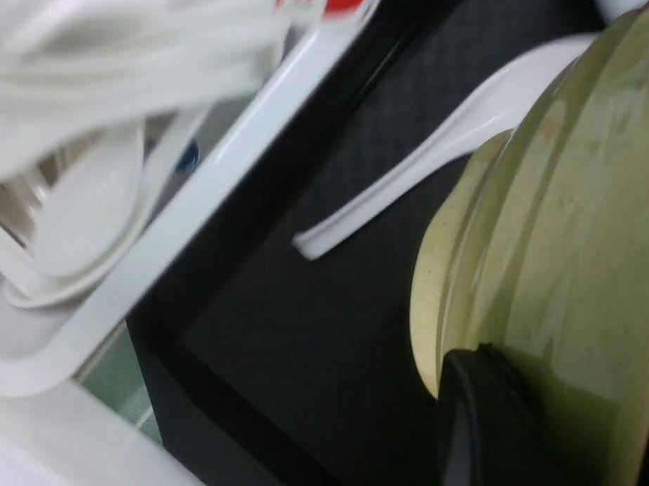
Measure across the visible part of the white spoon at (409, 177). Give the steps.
True size ~ 16.6 cm
Edge pixels: (309, 260), (586, 33)
Size in the image = sqrt((586 - 309)**2 + (260 - 33)**2) = 358 px
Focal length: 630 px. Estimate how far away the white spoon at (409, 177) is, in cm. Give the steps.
Distance = focal length * true size / size in the image = 630 * 16.6 / 358 = 29.2 cm
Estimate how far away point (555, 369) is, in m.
0.093
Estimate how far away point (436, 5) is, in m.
0.298
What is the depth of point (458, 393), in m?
0.108
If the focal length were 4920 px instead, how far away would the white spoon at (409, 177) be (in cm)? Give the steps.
Distance = focal length * true size / size in the image = 4920 * 16.6 / 358 = 228.1 cm
